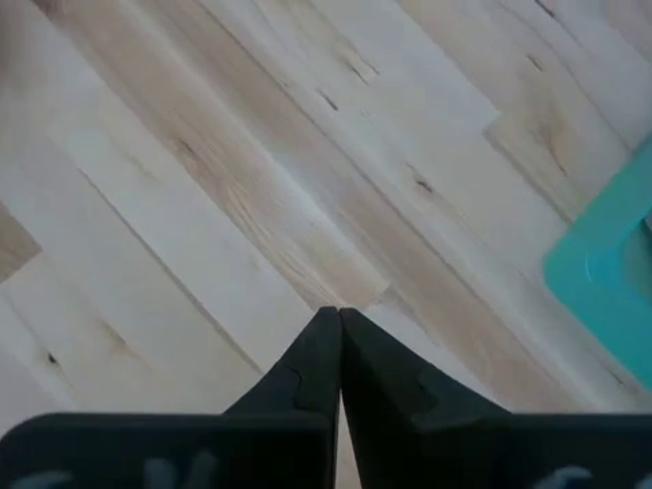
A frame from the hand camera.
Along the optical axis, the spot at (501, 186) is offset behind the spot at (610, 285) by 0.060 metres.
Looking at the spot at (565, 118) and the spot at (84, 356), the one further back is the spot at (565, 118).
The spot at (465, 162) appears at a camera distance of 0.282 metres.
